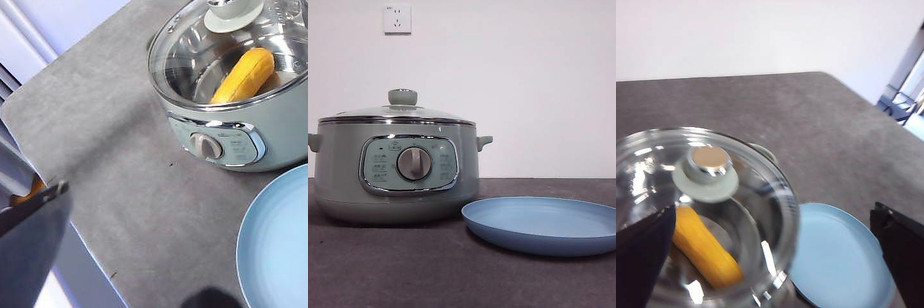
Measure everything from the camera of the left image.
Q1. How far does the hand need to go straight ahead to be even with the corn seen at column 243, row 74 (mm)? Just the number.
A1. 347

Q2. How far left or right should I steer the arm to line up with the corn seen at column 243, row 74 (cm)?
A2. right by 4.9

